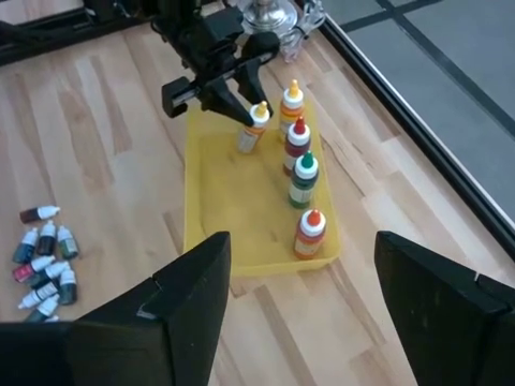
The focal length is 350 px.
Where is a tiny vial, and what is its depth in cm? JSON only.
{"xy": [25, 250], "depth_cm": 44.9}
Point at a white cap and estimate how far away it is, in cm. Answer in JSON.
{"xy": [48, 228], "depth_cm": 46.6}
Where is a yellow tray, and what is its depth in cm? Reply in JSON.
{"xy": [237, 182], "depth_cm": 52.2}
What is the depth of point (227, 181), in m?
0.523
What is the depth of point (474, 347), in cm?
6.5
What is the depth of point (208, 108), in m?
0.471
